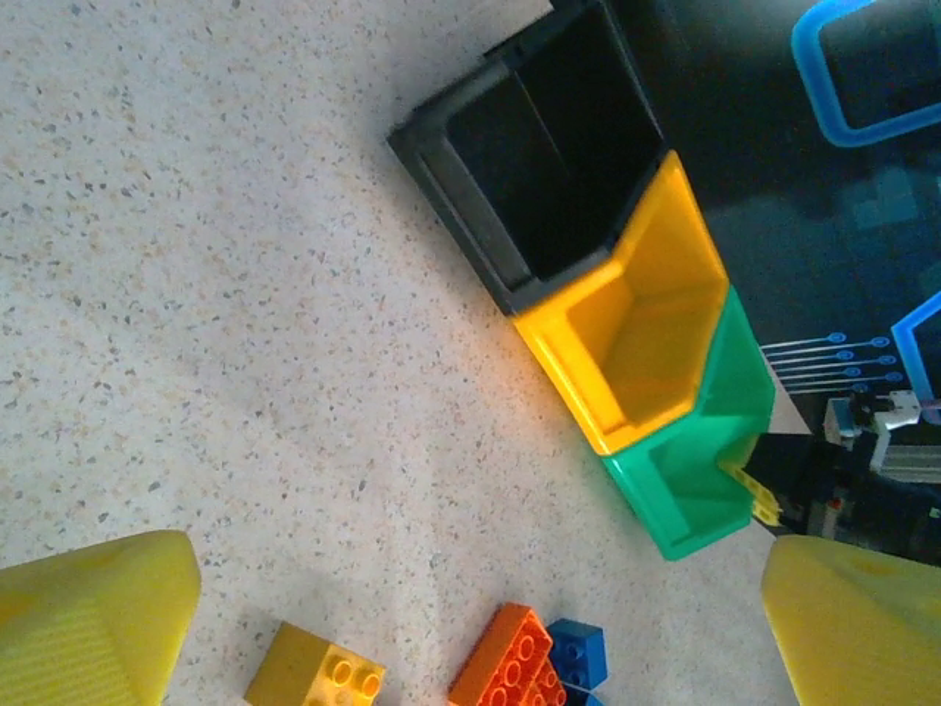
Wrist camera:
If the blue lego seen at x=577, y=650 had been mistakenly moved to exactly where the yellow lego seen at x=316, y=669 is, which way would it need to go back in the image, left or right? Right.
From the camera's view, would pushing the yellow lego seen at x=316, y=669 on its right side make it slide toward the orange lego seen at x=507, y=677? No.
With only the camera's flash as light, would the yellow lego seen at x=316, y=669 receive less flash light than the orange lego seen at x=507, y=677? No.
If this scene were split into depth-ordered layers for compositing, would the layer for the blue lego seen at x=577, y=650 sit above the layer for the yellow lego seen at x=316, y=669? No.
